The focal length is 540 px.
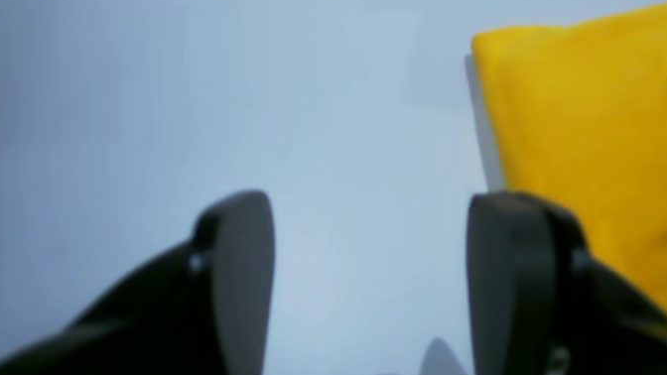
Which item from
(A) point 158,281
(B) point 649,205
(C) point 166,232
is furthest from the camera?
(C) point 166,232

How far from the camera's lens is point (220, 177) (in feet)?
0.821

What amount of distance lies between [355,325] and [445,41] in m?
0.131

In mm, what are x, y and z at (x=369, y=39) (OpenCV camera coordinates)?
(18, -67, 257)

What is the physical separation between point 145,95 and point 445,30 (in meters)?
0.146

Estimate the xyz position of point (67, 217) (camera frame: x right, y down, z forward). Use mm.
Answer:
(-122, 15, 261)

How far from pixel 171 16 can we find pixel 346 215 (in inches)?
5.72

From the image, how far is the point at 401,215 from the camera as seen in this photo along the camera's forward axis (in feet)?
0.725

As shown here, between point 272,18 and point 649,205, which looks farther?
point 272,18

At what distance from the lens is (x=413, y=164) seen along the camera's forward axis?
0.747 feet

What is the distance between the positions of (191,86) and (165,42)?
32mm

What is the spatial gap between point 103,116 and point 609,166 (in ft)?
0.754

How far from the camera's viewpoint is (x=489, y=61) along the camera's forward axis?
22.0 cm

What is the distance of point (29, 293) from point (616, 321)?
0.251 m

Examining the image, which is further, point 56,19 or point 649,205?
point 56,19

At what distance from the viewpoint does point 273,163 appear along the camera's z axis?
24.6 cm

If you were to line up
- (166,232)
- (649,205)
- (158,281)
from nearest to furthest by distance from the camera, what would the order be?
(158,281)
(649,205)
(166,232)

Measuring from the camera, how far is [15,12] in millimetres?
319

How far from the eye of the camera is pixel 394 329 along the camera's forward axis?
8.03 inches

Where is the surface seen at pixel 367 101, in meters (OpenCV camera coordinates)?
(0.016, -0.037, 0.245)

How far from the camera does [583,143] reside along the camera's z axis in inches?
7.57

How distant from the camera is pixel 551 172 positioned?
0.193 metres

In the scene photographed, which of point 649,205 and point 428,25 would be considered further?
point 428,25
